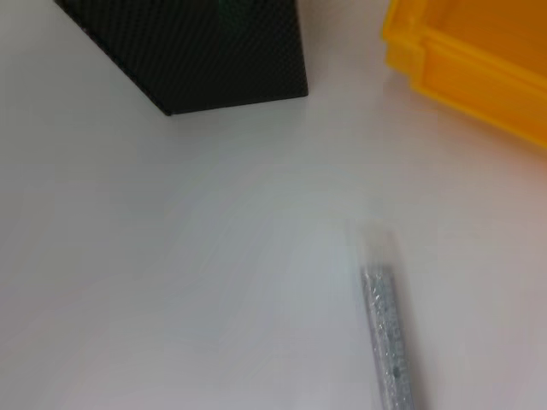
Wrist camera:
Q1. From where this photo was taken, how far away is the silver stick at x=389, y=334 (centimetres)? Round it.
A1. Roughly 22 centimetres.

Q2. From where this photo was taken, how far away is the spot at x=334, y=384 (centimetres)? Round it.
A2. Roughly 22 centimetres.

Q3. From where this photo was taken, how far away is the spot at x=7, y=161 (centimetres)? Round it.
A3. Roughly 26 centimetres.

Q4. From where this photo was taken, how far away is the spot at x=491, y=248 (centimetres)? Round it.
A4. Roughly 22 centimetres.

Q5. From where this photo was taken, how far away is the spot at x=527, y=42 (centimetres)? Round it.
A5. Roughly 23 centimetres.

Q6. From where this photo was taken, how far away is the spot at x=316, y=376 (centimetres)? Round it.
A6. Roughly 22 centimetres.

